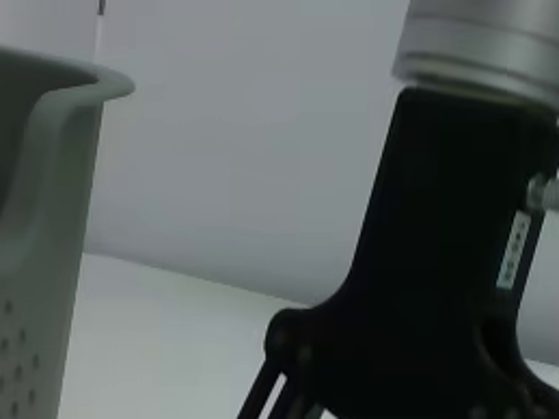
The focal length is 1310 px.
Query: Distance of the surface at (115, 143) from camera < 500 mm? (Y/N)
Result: N
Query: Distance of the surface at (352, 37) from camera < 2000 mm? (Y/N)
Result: Y
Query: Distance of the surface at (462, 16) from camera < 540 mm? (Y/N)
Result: Y
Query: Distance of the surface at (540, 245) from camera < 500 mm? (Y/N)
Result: N
